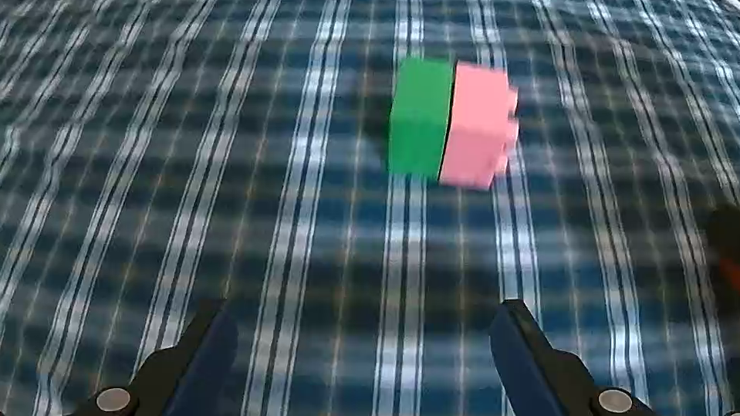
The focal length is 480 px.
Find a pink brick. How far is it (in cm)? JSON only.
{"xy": [481, 139], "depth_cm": 15.2}
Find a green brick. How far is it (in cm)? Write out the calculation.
Location: (426, 82)
Edges: (412, 174), (426, 59)
Size in the image = √((426 - 412)² + (174 - 59)²) = 116 px
Physical size ≈ 4.2 cm
Distance from the camera = focal length × physical size / size in the image = 480 × 4.2 / 116 = 17.4 cm
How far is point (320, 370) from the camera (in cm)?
13.4
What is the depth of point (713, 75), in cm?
21.3
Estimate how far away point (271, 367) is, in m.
0.134
